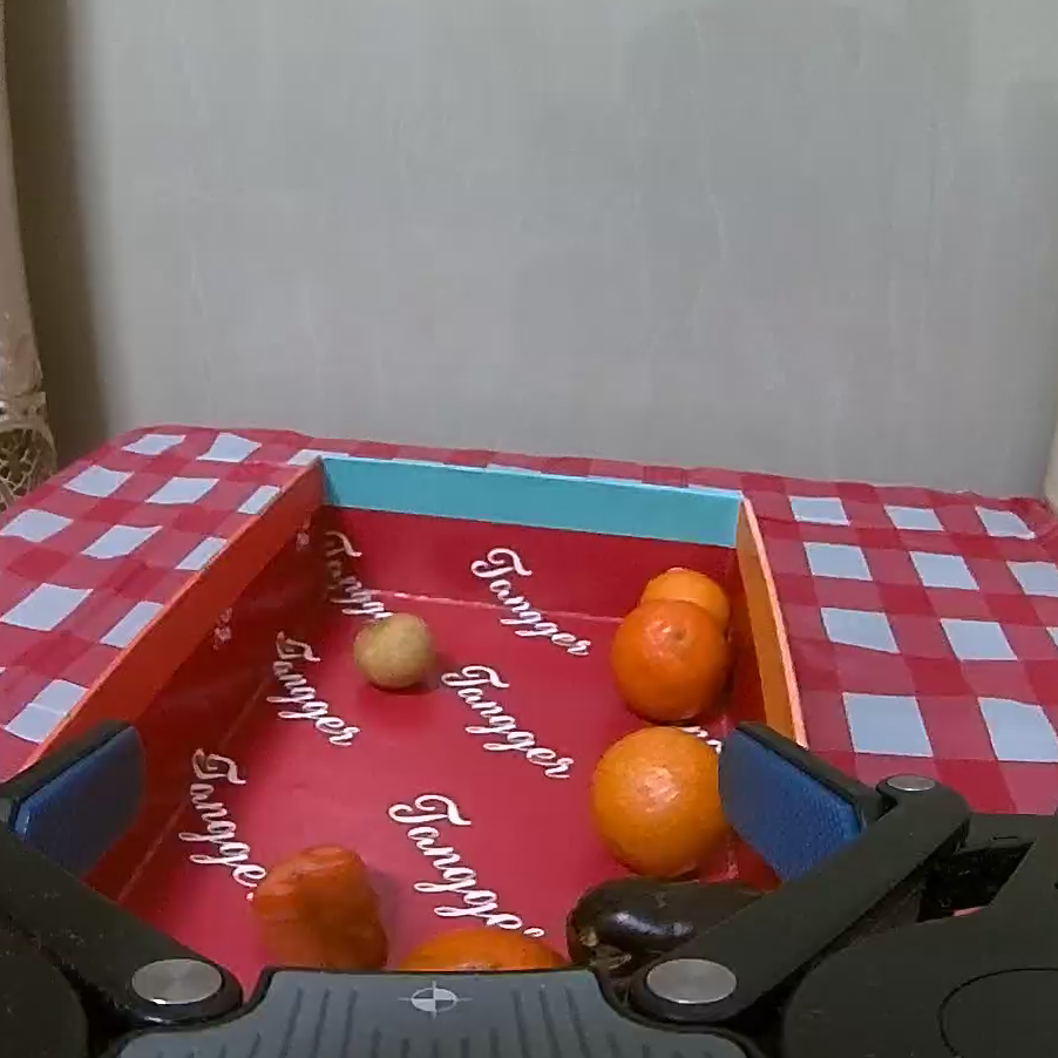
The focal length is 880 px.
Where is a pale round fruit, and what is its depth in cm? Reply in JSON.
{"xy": [392, 651], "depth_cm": 28.5}
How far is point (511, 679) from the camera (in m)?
0.301
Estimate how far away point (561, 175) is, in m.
0.486
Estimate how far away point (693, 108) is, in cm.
45.0
